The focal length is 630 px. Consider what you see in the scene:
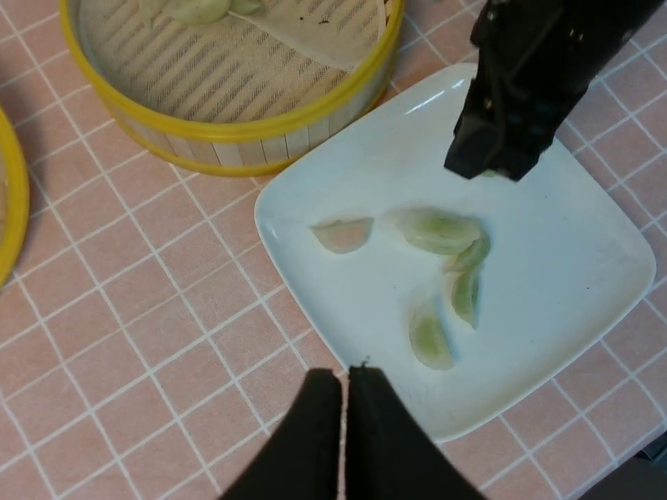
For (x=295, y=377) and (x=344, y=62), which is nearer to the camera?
(x=295, y=377)

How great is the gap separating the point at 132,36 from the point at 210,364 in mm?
268

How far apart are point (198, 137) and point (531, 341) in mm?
282

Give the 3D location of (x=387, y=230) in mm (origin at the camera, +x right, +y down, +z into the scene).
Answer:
(42, -15, 485)

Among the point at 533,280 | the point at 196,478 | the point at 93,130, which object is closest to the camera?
the point at 196,478

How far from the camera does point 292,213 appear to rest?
1.579 ft

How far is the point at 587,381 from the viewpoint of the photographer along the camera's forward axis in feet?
1.493

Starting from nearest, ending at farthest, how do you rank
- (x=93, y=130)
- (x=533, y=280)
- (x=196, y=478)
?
(x=196, y=478) < (x=533, y=280) < (x=93, y=130)

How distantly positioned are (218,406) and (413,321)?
0.154 m

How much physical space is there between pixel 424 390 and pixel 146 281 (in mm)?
223

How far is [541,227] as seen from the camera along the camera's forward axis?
486mm

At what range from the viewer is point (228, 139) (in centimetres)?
44.2

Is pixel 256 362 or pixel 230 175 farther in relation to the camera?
pixel 230 175

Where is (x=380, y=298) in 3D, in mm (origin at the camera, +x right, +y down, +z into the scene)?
(35, 37, 469)

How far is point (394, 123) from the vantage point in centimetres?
50.6

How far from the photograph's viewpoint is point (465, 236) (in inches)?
18.95

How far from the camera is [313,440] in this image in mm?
87

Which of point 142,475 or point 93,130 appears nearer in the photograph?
point 142,475

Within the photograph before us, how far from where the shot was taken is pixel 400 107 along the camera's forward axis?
1.650ft

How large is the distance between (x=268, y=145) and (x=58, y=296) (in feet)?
0.642

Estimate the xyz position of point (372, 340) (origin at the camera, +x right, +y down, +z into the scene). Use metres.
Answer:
(0.028, 0.067, 0.459)

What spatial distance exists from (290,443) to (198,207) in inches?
16.71

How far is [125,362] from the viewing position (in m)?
0.459
